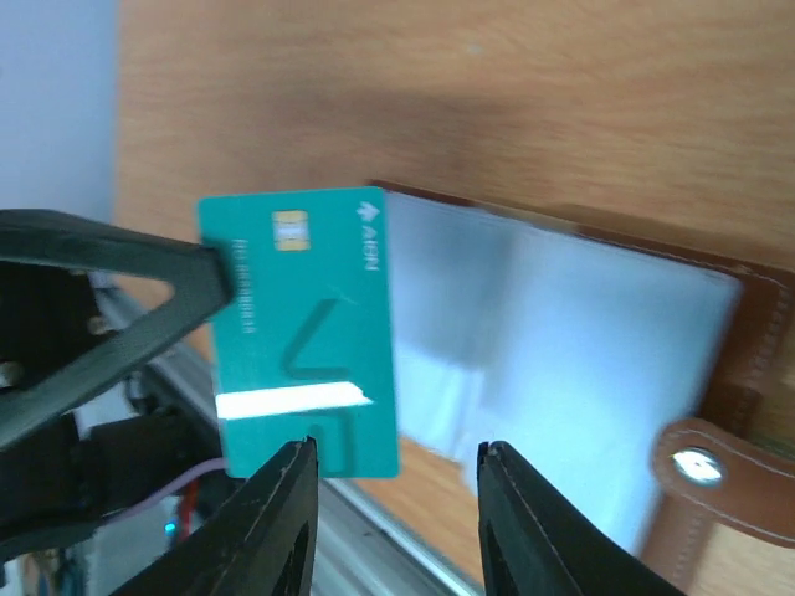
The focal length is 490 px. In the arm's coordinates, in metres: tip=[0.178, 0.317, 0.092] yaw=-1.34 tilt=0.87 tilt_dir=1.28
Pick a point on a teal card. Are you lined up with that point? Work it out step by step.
Teal card: at (304, 323)
Going straight down, the gripper lands at: (562, 401)
Gap right in the picture ~ -0.049 m
Gap up in the picture ~ 0.024 m
Picture right, in the arm's axes = (cos(yaw), sin(yaw)) = (cos(-1.34), sin(-1.34)) = (0.229, -0.973)
Picture up, in the arm's axes = (-sin(yaw), cos(yaw)) = (0.973, 0.229)
Move = gap right * picture right + gap up * picture up = -0.049 * (0.229, -0.973) + 0.024 * (0.973, 0.229) = (0.012, 0.053) m
New position = tip + move = (0.178, 0.317) + (0.012, 0.053) = (0.190, 0.370) m
Length of the move = sqrt(0.012**2 + 0.053**2) = 0.054 m
Lined up (within 0.02 m)? 0.054 >= 0.02, so no
